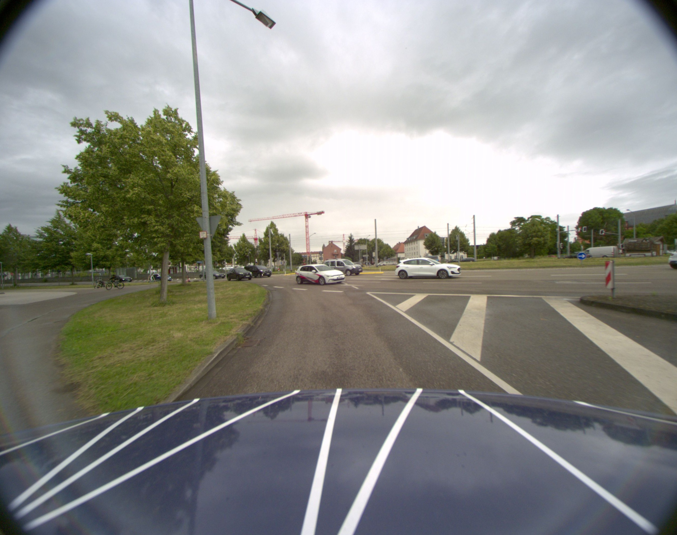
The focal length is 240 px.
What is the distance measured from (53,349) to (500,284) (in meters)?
16.2

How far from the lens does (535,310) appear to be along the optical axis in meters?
6.63

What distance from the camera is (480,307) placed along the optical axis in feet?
24.2

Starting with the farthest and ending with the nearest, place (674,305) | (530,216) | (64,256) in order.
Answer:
(530,216), (64,256), (674,305)

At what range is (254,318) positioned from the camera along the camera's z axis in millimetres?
7317

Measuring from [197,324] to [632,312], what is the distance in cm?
1109

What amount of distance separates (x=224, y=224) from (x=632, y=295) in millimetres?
20871

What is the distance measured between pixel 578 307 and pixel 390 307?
17.1 feet

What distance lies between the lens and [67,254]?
41.6 m

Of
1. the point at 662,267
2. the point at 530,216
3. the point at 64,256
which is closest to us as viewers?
the point at 662,267

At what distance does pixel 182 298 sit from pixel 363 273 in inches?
745

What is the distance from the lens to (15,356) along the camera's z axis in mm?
5155

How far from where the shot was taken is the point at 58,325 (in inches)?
318

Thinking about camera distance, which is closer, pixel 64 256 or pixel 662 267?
pixel 662 267

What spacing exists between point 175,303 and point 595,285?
19461mm

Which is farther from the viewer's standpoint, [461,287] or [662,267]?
[662,267]

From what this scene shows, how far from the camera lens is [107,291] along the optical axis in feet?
78.2

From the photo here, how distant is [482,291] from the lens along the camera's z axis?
33.9 ft

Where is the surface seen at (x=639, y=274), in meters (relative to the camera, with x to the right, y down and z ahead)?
(16.94, 0.22, 13.44)

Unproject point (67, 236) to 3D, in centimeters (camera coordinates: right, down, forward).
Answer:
(-4772, -598, 4164)

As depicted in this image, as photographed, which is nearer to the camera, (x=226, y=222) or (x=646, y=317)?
(x=646, y=317)

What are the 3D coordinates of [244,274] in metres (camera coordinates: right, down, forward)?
(-12.01, 0.57, 30.05)

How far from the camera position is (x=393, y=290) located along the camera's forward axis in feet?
40.0
